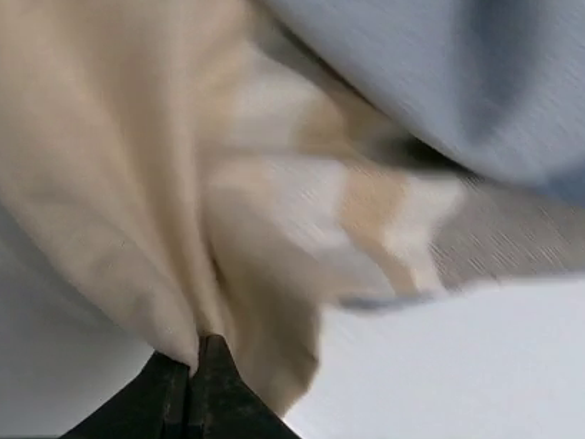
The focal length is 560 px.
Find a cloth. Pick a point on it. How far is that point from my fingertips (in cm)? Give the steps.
Where the fingertips would meet: pixel (198, 343), depth ≈ 14.9 cm
Cloth: pixel (195, 170), depth ≈ 15.2 cm
Ahead = object depth − fingertip depth = 15.2 − 14.9 = 0.3 cm
Right of the fingertips ≈ -0.1 cm
Down from the fingertips ≈ -4.7 cm
Total distance = √(ahead² + right² + down²) = √(0.3² + (-0.1)² + (-4.7)²) = 4.7 cm
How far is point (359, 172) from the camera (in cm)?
17.7
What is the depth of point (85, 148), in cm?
14.1
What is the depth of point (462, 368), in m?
0.23
